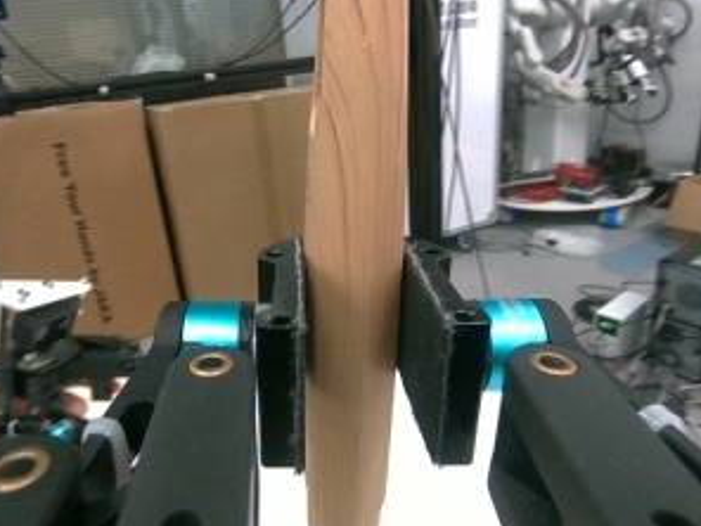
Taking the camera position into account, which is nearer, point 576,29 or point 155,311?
point 155,311

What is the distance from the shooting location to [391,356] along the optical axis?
0.332 feet

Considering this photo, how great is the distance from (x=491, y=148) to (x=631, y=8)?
4.226ft

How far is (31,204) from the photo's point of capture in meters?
1.724

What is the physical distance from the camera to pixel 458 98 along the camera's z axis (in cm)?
247.1

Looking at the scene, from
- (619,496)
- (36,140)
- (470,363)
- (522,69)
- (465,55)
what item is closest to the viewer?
(619,496)

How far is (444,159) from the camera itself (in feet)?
5.390

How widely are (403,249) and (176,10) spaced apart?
8.987 feet

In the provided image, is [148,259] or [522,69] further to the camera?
[522,69]

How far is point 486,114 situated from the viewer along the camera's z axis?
260.1 cm

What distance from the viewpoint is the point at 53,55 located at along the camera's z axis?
7.160 ft

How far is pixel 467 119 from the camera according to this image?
99.88 inches

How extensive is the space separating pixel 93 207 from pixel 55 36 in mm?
946

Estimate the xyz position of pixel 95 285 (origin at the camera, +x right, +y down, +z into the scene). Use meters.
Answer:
(-0.996, 0.088, 1.916)

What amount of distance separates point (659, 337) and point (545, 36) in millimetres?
1839

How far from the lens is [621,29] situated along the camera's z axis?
9.975ft

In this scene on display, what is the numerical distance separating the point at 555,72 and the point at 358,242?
10.378 feet

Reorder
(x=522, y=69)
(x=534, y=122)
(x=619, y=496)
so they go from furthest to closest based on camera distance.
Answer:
(x=534, y=122) > (x=522, y=69) > (x=619, y=496)

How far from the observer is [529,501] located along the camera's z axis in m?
0.068

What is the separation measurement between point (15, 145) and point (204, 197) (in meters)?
0.674

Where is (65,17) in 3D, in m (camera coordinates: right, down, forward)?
(-1.275, -1.098, 2.163)

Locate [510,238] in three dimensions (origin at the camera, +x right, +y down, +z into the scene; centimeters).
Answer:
(86.0, -13.6, 291.2)

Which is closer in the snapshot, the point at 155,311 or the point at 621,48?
the point at 155,311
